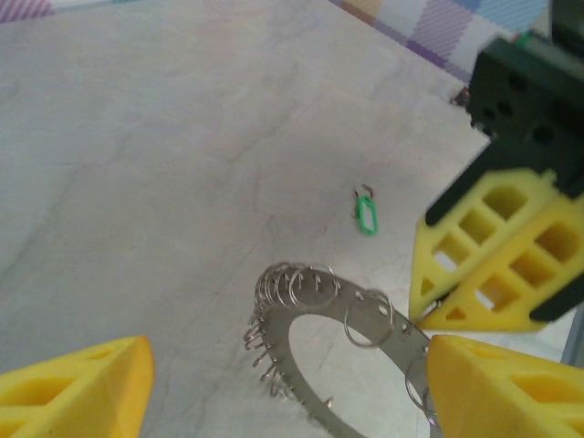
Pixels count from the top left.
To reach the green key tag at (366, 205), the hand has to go right.
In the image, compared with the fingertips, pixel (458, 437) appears lower.
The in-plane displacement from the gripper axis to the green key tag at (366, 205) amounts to 8 centimeters to the right and 8 centimeters down.
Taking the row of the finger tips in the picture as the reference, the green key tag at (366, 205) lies above it.
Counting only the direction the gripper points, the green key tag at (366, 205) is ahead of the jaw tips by 28 centimeters.
